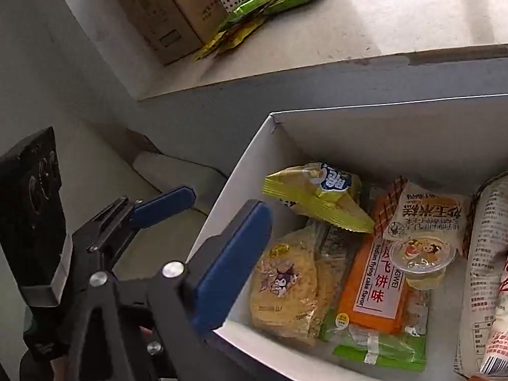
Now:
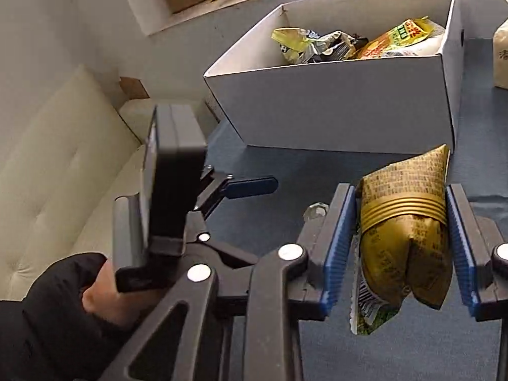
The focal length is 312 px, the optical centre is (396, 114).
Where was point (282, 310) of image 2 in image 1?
on the gripper
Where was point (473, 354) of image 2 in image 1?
out of view
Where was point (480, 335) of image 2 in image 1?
out of view
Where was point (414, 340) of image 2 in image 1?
out of view
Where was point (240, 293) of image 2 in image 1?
on the gripper
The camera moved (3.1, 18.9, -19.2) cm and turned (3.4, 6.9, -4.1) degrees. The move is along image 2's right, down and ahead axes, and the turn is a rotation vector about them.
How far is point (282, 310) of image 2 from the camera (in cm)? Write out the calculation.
Same point in image 1: it moves with the camera, so can't triangulate
Estimated depth ≈ 5.7 cm
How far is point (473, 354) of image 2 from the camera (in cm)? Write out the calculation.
Same point in image 1: out of view, so can't triangulate
Estimated depth ≈ 17.0 cm
